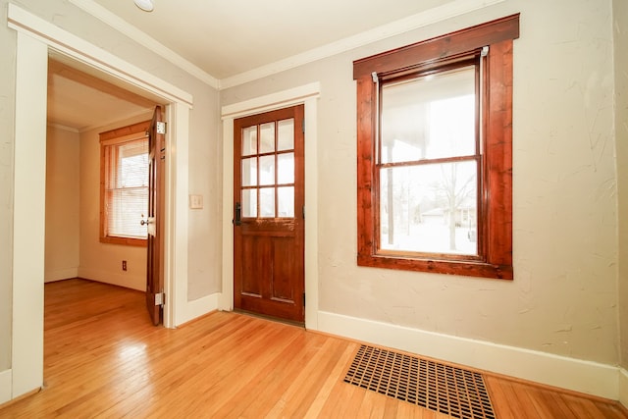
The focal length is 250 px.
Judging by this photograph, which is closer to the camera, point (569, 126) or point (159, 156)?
point (569, 126)

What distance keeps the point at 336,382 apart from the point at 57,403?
1560mm

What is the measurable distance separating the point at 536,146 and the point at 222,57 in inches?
103

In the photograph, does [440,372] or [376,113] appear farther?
[376,113]

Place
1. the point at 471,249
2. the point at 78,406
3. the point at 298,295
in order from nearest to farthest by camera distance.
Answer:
the point at 78,406, the point at 471,249, the point at 298,295

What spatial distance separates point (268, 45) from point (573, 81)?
7.17ft

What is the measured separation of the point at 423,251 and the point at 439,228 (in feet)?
0.71

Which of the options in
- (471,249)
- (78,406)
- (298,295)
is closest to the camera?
(78,406)

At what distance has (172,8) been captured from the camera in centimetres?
175

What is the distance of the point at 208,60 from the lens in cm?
236

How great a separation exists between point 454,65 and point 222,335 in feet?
9.35

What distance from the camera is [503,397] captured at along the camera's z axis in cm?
140

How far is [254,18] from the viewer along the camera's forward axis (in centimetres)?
185

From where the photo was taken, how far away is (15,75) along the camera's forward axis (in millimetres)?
1386

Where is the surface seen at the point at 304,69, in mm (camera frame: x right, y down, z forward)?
(-87, -1306, 2283)

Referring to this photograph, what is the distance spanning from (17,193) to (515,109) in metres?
3.05

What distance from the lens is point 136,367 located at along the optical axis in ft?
5.49

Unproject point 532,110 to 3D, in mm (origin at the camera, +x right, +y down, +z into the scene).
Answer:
(1385, -629, 1557)

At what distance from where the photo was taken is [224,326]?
7.52 feet

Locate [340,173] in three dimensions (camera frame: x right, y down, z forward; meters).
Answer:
(0.23, -0.31, 2.12)

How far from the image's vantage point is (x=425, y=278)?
1827 millimetres

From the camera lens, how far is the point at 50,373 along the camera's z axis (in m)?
1.60

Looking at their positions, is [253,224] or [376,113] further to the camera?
[253,224]
